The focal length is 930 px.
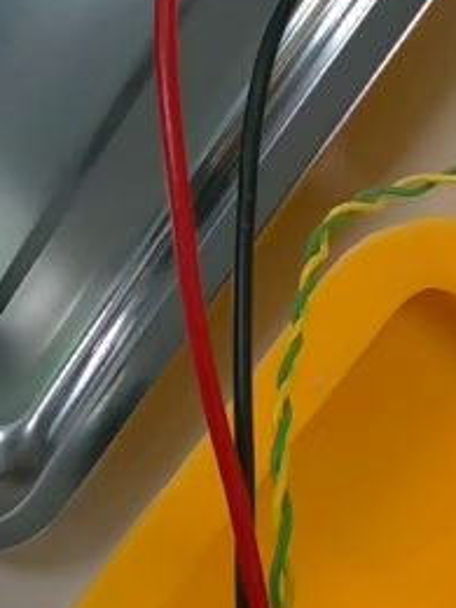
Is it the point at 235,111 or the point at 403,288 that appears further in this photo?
the point at 235,111

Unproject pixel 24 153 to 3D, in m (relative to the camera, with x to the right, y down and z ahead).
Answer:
(-0.057, -0.042, 0.274)

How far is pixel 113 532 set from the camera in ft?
0.937

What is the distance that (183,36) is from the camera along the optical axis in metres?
0.262

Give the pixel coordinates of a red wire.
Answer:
[192,286]

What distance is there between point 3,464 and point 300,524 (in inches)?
3.57

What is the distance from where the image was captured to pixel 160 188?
0.268 meters

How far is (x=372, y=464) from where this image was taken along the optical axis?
0.876ft

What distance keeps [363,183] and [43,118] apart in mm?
91

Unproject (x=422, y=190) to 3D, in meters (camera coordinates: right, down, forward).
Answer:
(0.052, -0.030, 0.254)

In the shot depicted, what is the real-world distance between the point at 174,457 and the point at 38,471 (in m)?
0.042

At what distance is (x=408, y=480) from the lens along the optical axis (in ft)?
0.871

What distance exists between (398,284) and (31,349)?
0.425 feet

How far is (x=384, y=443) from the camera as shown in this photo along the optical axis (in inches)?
10.45

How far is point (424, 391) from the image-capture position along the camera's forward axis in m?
0.262

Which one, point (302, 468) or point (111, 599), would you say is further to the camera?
point (302, 468)

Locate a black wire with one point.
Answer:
(246, 218)

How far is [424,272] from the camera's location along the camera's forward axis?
0.192 metres
